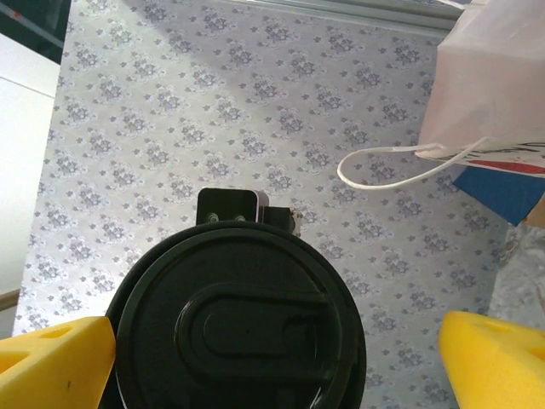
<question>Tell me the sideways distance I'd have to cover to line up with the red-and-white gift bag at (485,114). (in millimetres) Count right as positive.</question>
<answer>150</answer>
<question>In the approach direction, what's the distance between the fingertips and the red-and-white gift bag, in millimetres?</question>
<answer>168</answer>
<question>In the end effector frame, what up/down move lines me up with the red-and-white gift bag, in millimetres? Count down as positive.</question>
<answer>-30</answer>
